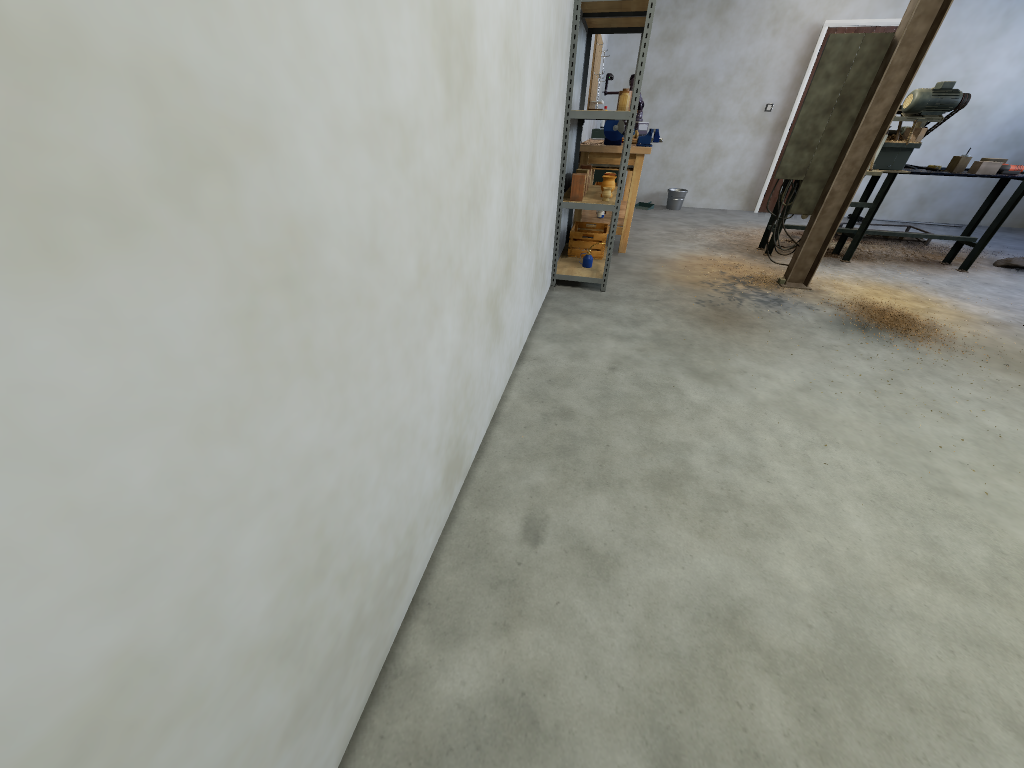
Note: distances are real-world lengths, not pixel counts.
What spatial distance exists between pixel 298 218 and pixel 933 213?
7923mm

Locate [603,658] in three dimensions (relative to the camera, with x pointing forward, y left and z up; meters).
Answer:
(0.876, -0.219, -0.656)

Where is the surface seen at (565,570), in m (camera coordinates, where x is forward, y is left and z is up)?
(1.046, -0.153, -0.532)

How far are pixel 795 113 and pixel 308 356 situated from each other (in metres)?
6.76

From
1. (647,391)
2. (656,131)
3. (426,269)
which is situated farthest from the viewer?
(656,131)

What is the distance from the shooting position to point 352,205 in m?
0.51

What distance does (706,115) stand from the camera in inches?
198.38

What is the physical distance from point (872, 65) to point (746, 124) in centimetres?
334.2

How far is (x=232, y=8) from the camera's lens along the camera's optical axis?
321 millimetres

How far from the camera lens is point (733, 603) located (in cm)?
98.3

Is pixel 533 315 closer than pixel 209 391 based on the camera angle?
No

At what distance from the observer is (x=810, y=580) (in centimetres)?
103.7

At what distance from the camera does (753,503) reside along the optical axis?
124.5 cm

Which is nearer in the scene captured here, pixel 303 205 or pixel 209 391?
pixel 209 391

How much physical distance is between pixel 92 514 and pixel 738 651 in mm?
1201

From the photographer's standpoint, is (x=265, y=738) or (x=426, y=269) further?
(x=426, y=269)

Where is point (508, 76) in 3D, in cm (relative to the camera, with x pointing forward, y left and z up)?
(108.3, 1.0, 90.9)

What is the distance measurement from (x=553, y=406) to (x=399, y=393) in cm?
100.8

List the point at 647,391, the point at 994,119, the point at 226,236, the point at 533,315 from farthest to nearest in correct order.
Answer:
the point at 994,119 → the point at 533,315 → the point at 647,391 → the point at 226,236

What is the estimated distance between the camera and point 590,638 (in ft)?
2.98

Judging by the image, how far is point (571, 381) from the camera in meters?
1.81

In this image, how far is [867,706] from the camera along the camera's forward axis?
0.81 m

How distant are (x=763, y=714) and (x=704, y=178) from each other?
21.029 ft
